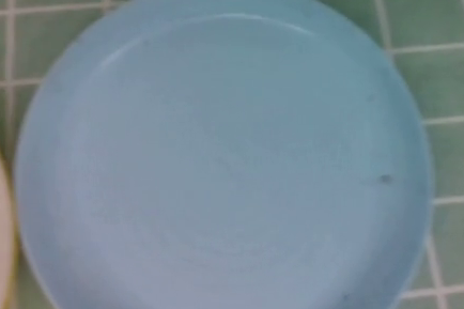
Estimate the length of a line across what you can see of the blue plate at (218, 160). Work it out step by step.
Physical size ≈ 19.7 cm
Edge pixels: (16, 153), (429, 153)
Size in the image = 429 − 16 = 413 px
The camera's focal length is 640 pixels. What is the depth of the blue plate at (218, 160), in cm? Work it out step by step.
Depth = focal length × physical size ÷ size in the image = 640 × 19.7 ÷ 413 = 30.5 cm
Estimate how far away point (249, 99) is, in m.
0.34
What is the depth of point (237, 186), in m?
0.32
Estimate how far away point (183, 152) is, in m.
0.33
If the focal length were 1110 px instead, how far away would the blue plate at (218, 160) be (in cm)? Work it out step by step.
Depth = focal length × physical size ÷ size in the image = 1110 × 19.7 ÷ 413 = 52.9 cm
